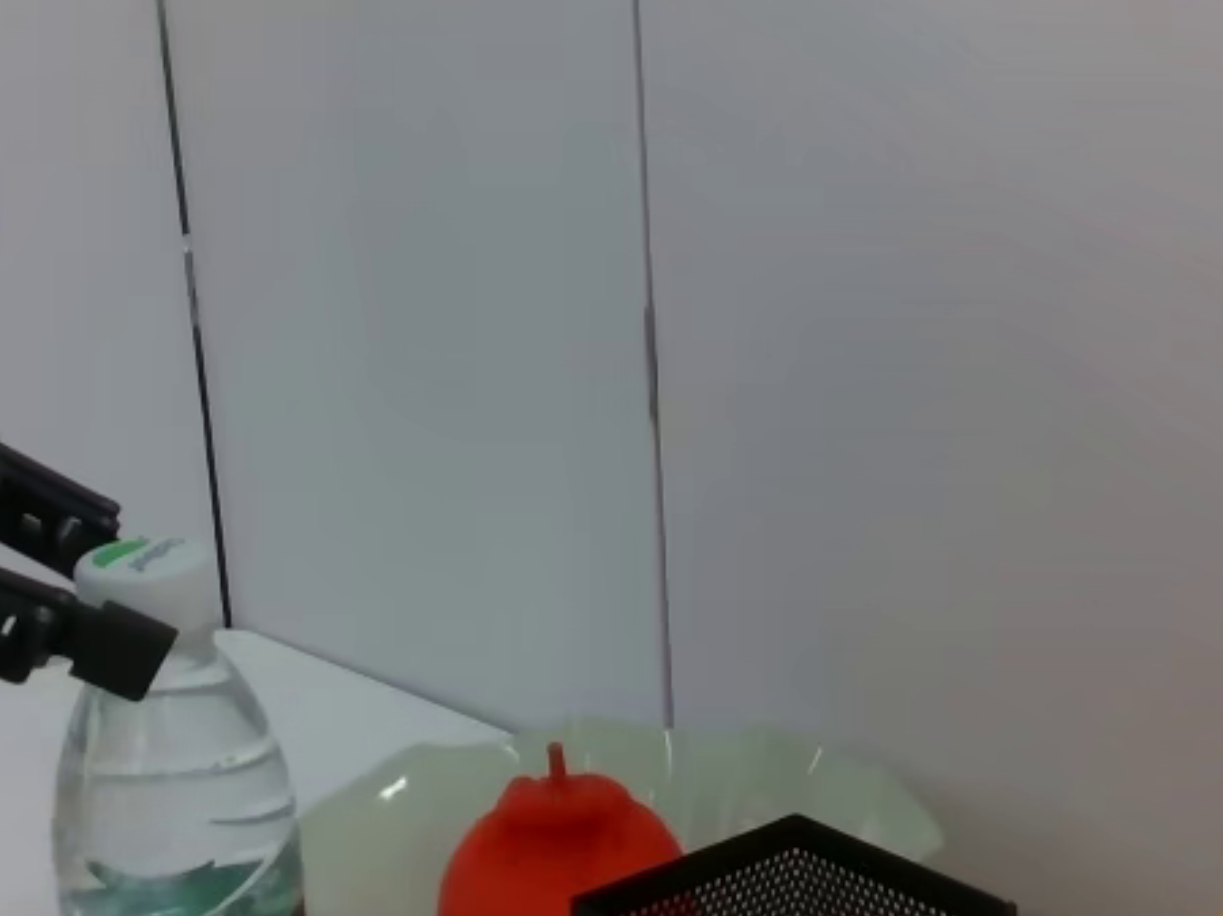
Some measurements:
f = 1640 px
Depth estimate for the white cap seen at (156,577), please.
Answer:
16.7 inches.
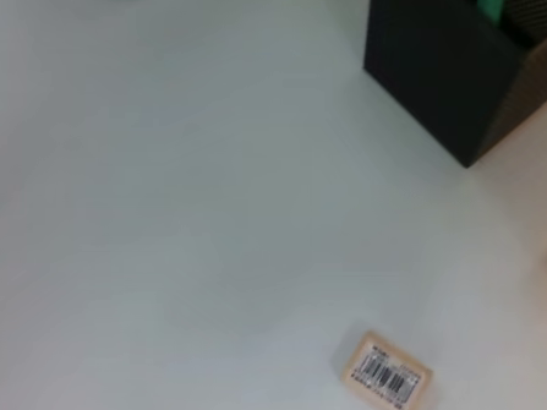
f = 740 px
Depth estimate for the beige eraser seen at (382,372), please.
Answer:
11.7 inches.
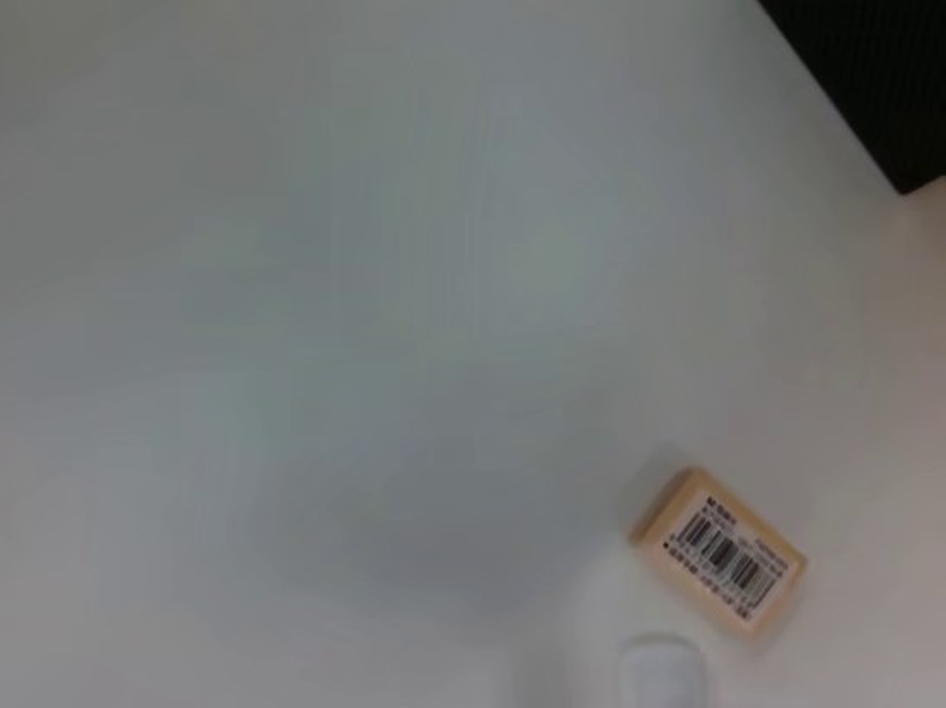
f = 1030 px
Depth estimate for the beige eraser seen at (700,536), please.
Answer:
8.9 inches.
